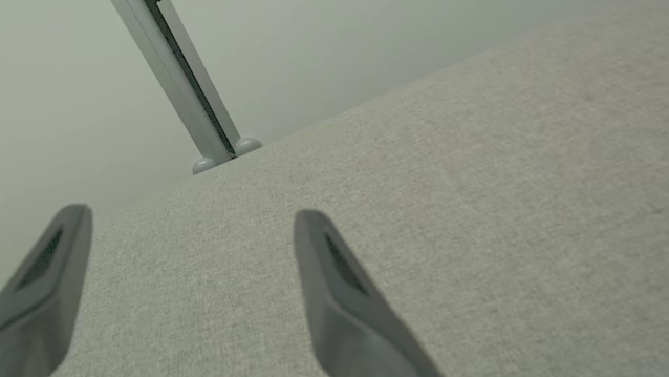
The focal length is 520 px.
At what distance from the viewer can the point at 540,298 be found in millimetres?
233

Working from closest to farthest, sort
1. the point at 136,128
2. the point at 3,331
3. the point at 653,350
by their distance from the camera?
1. the point at 3,331
2. the point at 653,350
3. the point at 136,128

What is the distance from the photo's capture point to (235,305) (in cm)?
27.7

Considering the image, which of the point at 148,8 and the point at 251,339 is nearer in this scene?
the point at 251,339

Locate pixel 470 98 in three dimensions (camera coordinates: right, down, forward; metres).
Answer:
(0.089, -0.062, 0.385)

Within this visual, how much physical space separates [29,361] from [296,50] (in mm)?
656

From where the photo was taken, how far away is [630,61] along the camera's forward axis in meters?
0.35

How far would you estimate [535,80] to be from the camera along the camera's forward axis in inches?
14.75

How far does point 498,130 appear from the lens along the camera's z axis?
1.104 feet

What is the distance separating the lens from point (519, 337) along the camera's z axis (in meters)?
0.22

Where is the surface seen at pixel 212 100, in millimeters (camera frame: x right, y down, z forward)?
(-169, -126, 707)

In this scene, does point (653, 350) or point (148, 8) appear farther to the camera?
point (148, 8)

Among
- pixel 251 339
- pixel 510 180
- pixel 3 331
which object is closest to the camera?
pixel 3 331

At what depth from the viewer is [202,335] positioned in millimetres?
265

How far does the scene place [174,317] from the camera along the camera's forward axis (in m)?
0.28

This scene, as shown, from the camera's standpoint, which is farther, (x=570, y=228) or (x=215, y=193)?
(x=215, y=193)

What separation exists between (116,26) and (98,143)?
174mm

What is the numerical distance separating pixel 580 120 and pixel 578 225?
86mm

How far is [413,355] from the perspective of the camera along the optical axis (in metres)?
0.08

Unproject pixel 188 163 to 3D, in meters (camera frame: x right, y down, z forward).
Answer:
(-0.213, -0.038, 0.735)

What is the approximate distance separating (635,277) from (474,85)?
0.20m

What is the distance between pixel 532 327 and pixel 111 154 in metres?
0.64

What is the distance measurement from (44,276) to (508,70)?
377mm
